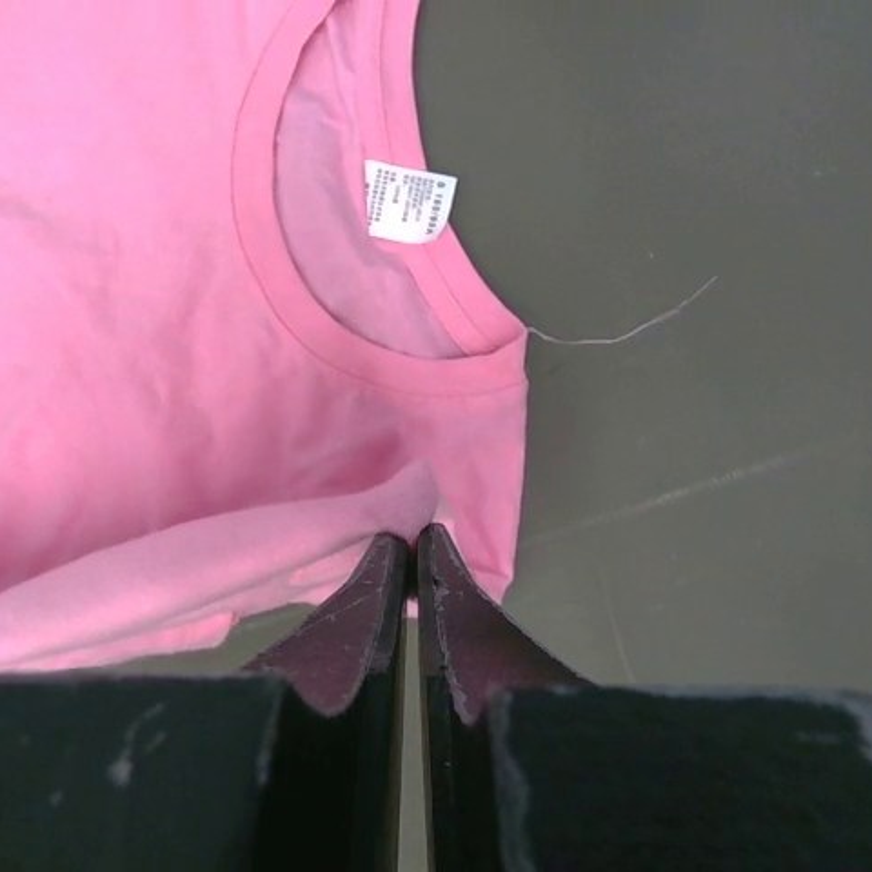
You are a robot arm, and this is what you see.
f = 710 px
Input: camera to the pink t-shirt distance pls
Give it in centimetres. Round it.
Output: The pink t-shirt has a depth from the camera of 31 cm.
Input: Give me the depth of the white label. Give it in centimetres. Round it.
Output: The distance between the camera and the white label comes out to 30 cm.
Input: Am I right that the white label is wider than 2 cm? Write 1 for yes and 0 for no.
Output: 1
